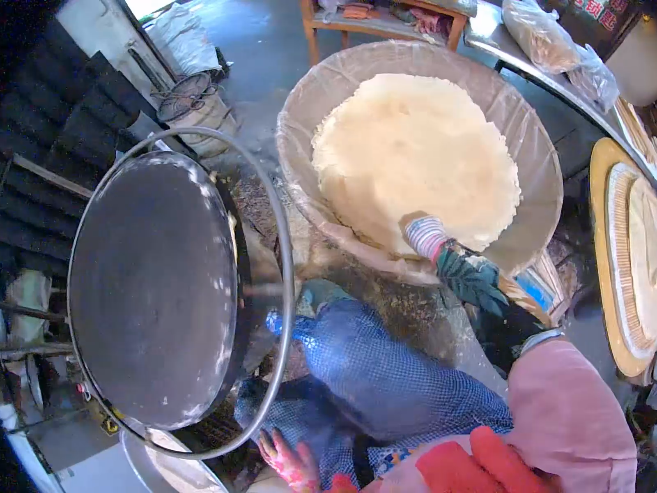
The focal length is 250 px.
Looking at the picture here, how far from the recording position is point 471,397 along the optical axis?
301 millimetres

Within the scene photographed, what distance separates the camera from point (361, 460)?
0.318 metres

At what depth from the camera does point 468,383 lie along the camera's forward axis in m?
0.327

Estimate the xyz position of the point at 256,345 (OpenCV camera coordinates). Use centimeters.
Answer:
(-18.1, 24.1, 57.5)

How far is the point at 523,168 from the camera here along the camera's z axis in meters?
0.561

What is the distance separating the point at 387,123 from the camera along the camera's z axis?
2.244 feet

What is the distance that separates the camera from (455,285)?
36.5cm

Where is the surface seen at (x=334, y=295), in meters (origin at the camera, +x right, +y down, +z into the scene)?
(0.019, 0.157, 0.806)

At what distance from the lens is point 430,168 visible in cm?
64.3

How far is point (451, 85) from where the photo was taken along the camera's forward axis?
0.657m

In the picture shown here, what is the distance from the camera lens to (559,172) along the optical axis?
0.444 meters

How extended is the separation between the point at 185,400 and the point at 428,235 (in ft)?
1.927

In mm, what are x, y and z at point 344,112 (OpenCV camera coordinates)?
(41, -405, 689)

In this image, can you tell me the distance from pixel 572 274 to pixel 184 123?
6.076 ft

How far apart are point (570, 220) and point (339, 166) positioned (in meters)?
1.172
